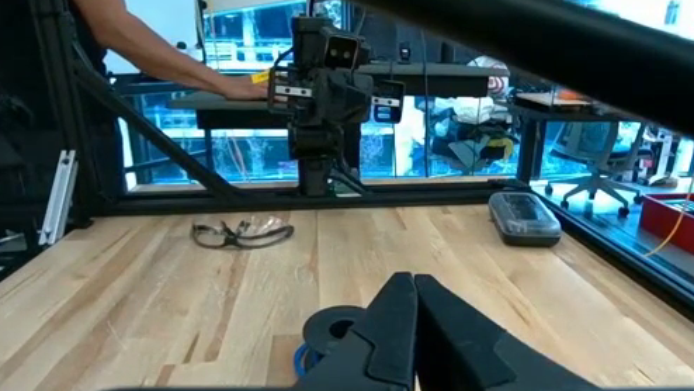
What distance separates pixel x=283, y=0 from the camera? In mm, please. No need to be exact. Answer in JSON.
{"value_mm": 3446}
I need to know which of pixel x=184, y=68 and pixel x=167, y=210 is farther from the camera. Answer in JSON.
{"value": "pixel x=184, y=68"}
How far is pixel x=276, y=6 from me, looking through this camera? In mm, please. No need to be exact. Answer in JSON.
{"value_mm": 3449}
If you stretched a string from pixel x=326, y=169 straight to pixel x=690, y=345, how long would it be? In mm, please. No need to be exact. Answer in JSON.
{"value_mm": 547}
